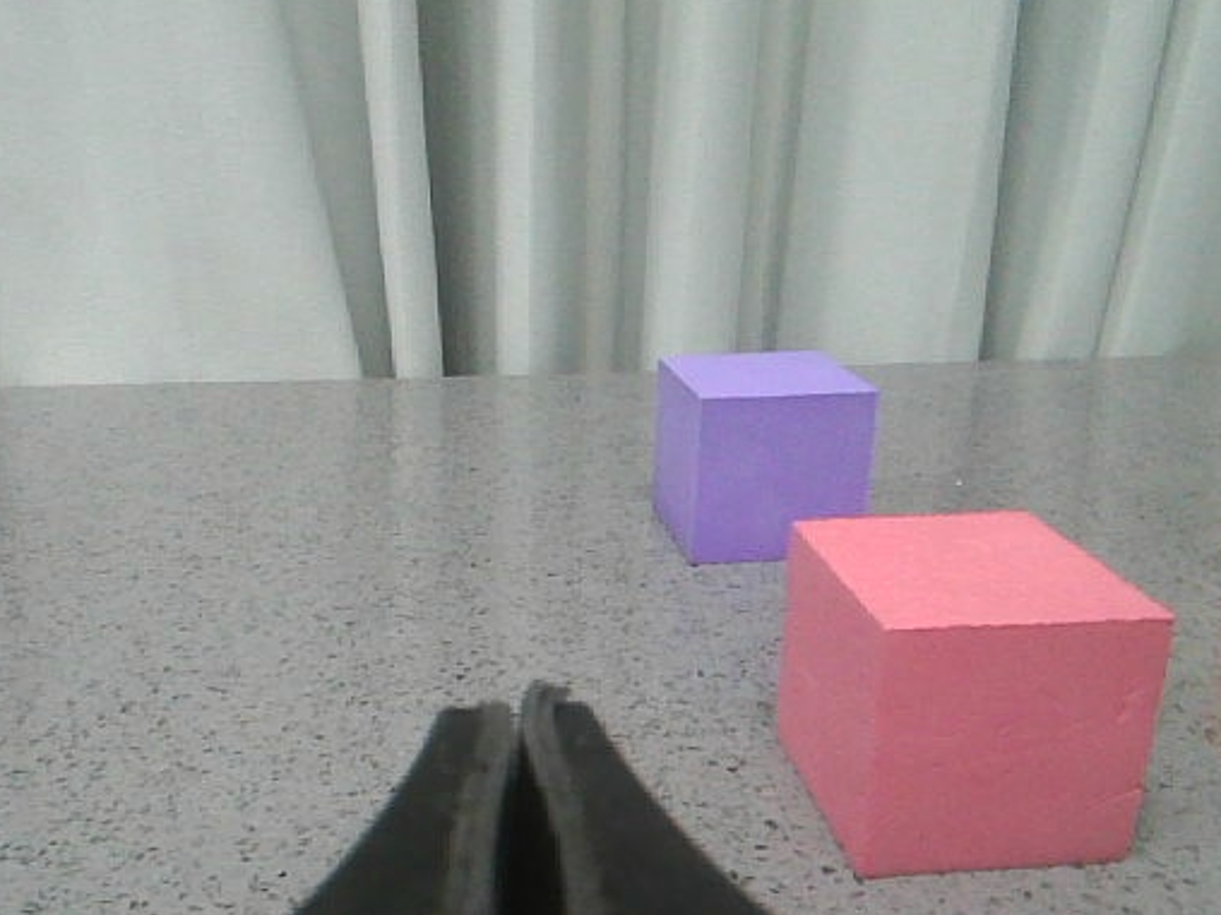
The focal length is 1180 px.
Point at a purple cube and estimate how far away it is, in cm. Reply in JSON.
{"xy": [763, 440], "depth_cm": 39.2}
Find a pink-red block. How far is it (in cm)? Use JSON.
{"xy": [977, 671], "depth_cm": 23.6}
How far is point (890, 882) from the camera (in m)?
0.250
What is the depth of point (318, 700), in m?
0.322
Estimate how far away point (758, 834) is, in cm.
26.5
